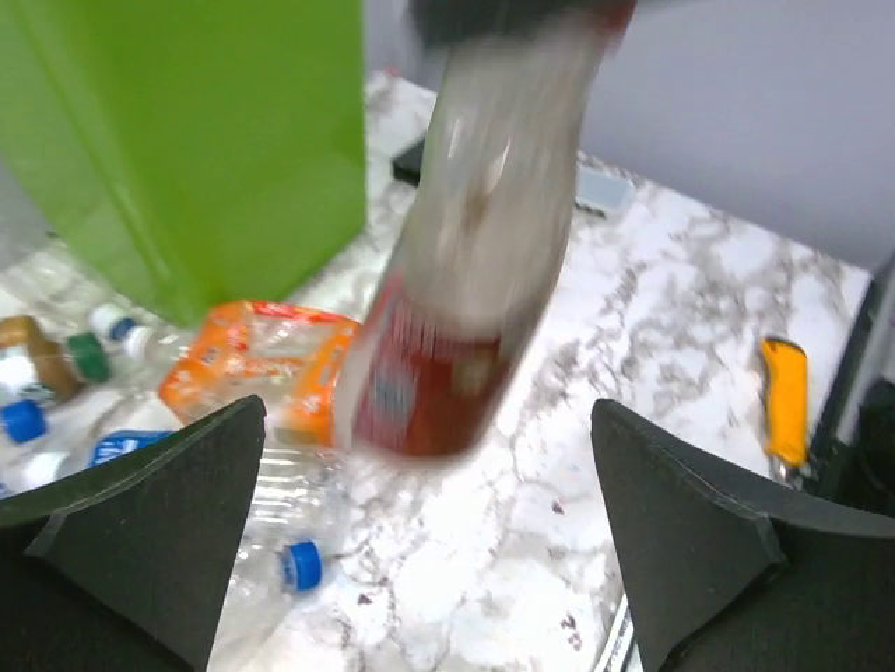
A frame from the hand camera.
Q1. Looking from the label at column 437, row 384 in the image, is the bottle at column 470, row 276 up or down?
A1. up

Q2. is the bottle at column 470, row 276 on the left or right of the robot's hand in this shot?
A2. right

